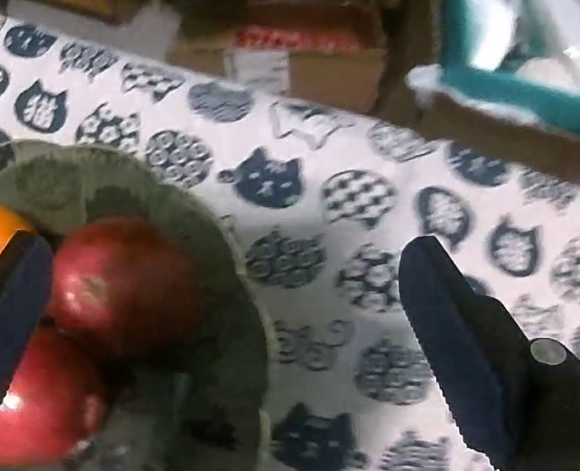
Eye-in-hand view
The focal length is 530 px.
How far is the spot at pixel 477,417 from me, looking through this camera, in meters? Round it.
About 0.08m.
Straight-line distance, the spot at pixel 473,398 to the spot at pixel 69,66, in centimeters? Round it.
About 31cm.
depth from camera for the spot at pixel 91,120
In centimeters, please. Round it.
About 30cm.
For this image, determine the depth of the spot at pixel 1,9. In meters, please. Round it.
About 0.75m.
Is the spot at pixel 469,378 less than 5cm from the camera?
Nope.
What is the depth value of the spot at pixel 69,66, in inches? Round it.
About 12in.
